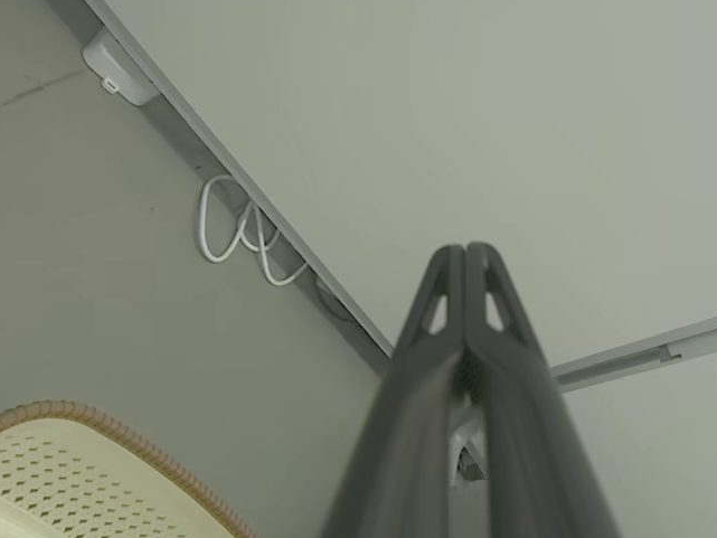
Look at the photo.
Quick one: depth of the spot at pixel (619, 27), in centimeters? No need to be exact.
Roughly 54 centimeters.
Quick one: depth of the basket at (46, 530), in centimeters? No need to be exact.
Roughly 52 centimeters.
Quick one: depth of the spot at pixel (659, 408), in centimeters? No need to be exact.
Roughly 90 centimeters.
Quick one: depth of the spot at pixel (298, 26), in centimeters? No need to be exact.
Roughly 64 centimeters.
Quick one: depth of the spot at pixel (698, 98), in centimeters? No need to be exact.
Roughly 57 centimeters.
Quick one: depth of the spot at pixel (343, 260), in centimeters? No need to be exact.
Roughly 85 centimeters.
